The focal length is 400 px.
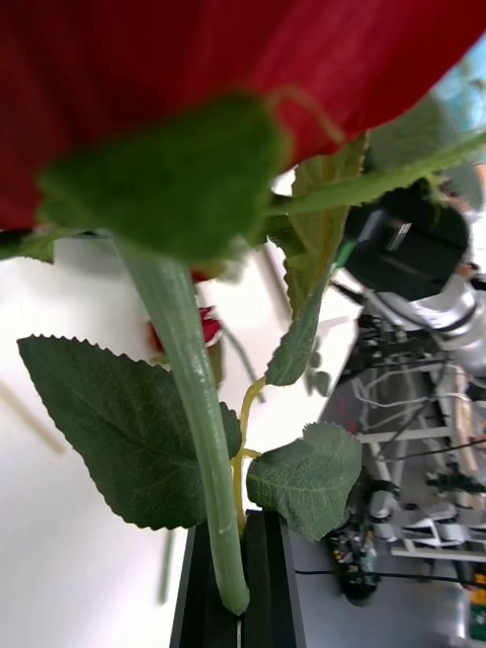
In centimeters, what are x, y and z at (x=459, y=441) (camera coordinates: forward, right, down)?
(250.5, 138.9, 75.0)

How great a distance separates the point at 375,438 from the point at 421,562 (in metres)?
1.58

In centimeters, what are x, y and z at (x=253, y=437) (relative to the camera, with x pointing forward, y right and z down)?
(58.6, 1.9, 16.8)

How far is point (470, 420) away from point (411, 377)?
1.06 m

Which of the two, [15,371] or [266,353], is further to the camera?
[266,353]

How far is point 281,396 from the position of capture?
689 millimetres

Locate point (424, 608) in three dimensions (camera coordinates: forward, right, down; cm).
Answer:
(333.2, 156.1, 241.3)

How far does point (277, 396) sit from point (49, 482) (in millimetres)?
413

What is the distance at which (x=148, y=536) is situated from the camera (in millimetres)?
395

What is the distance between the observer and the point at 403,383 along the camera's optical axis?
12.634 feet

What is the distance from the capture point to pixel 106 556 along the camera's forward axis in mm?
354

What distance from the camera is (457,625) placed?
3977 millimetres

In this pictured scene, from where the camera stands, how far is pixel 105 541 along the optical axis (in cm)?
35.6

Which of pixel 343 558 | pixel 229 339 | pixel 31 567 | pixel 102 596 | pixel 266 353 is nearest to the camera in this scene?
pixel 31 567

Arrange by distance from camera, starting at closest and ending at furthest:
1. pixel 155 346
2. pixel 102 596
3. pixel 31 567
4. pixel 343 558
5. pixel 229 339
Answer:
pixel 31 567 → pixel 102 596 → pixel 155 346 → pixel 229 339 → pixel 343 558

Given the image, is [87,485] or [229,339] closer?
[87,485]

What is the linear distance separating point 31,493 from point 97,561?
90mm

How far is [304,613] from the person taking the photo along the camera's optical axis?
6.217 ft

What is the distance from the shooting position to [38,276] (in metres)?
0.36

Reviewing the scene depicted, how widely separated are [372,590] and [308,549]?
0.44 m

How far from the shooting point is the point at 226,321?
600 millimetres

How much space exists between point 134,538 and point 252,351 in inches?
13.06

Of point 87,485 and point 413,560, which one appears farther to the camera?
point 413,560
